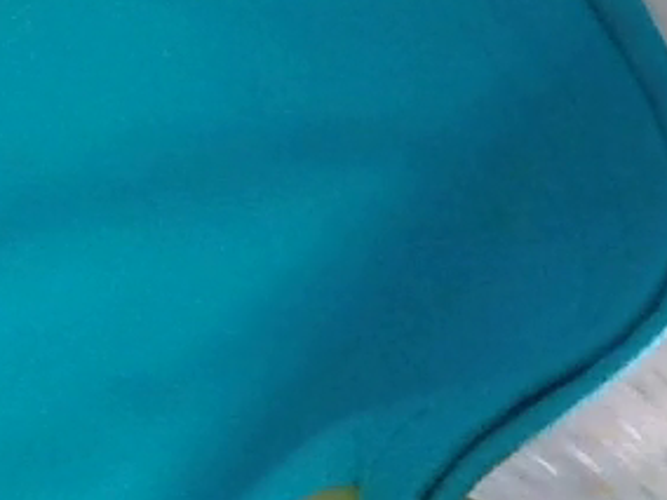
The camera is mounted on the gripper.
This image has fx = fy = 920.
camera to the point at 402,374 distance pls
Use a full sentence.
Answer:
The camera is separated from the point at 402,374 by 131 mm.
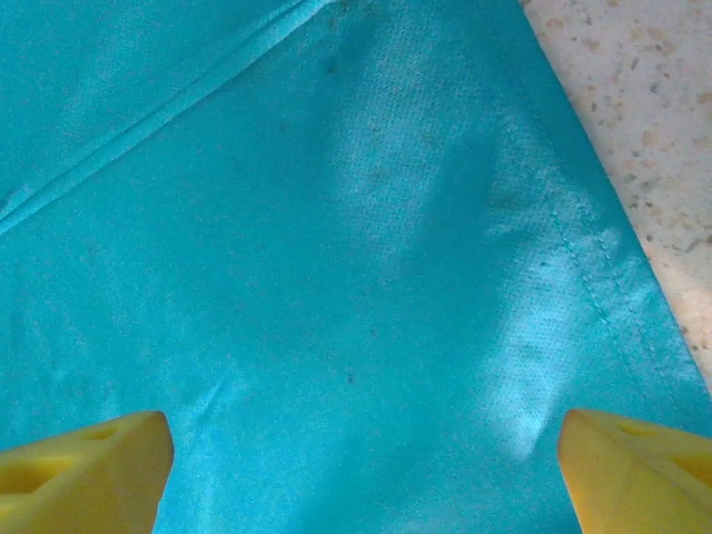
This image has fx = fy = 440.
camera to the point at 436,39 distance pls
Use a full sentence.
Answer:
The camera is separated from the point at 436,39 by 132 mm.
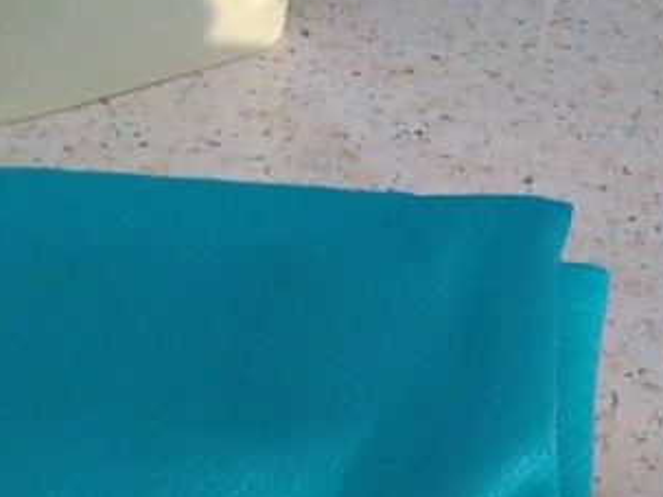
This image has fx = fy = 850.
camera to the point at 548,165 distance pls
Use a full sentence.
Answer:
The camera is separated from the point at 548,165 by 258 mm.
